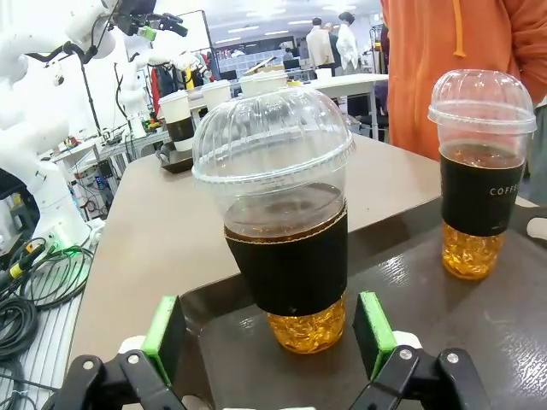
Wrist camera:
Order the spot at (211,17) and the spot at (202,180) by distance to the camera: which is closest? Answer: The spot at (202,180)
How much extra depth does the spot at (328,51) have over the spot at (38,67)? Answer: 2.81 m
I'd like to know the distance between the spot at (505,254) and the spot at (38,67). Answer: 3.12 m
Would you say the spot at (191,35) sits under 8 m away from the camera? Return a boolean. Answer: True
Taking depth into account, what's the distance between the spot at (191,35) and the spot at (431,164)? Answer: 4.86 m
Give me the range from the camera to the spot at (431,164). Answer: 0.50 m
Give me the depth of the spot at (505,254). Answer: 0.26 m
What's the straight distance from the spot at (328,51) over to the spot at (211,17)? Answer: 2.08 m
